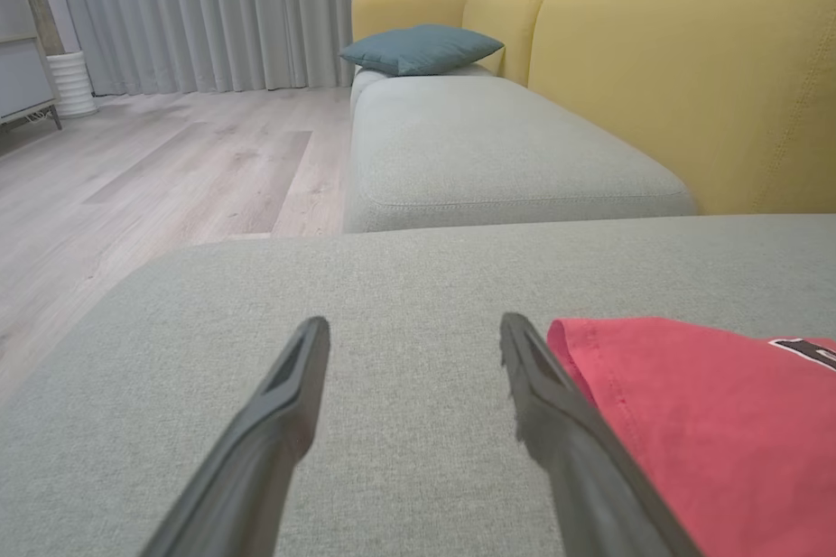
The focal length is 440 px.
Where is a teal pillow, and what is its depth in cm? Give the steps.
Pixel: (426, 48)
Edges: (340, 54), (502, 45)
Span in the image = sqrt((502 - 340)^2 + (54 - 45)^2) = 162 px
Real span: about 64.5 cm
Distance = focal length * real span / span in the image = 440 * 64.5 / 162 = 175.2 cm
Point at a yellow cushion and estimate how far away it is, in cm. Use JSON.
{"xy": [775, 61], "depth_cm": 58.5}
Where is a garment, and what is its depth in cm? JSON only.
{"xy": [823, 495], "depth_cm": 18.4}
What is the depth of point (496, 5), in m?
1.835
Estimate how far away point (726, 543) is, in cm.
17.5
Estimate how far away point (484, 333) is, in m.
0.321
